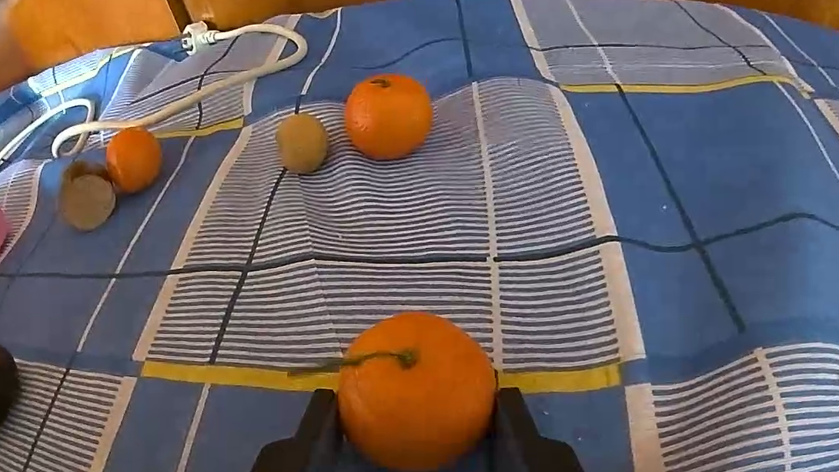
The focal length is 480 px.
Question: how wide the orange at (415, 378) is, in inches?
Answer: 1.4 inches

Question: How far is the blue checked bedsheet at (748, 270) located from the orange at (415, 378), in inches?
Answer: 4.5 inches

Question: Where along the depth axis is the orange at (415, 378), counting from the camera, in inches?
Answer: The depth is 4.1 inches.

